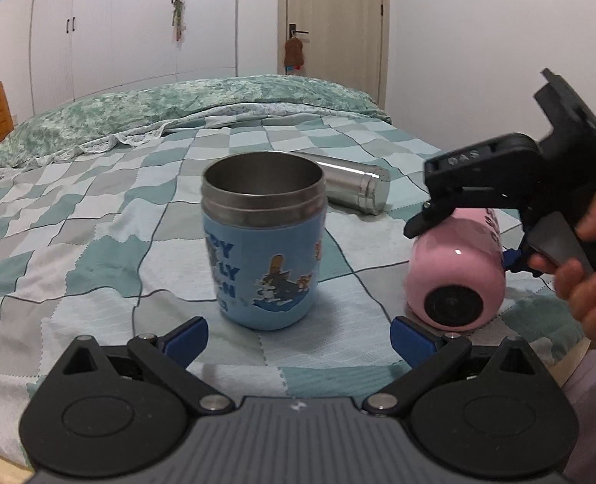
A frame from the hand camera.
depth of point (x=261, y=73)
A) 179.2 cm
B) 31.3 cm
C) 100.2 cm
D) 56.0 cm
A)
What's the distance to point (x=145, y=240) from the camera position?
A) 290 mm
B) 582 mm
A)
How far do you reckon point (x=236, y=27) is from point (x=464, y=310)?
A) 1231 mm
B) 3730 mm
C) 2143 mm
C)
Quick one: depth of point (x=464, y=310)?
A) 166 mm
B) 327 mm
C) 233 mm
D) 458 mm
A)
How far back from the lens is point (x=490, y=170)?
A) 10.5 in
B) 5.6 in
B)
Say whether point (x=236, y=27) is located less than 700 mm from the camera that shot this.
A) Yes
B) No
B)
